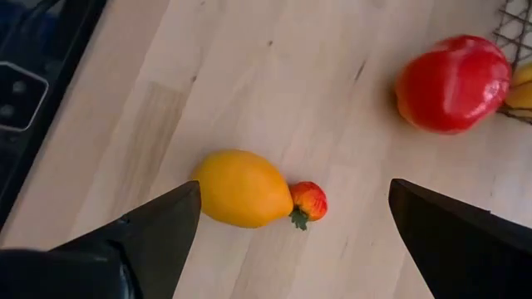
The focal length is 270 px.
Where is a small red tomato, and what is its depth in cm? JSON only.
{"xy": [453, 81], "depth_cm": 20.3}
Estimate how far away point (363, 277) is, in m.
0.245
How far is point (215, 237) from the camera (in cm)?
23.2
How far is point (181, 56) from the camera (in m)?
0.237
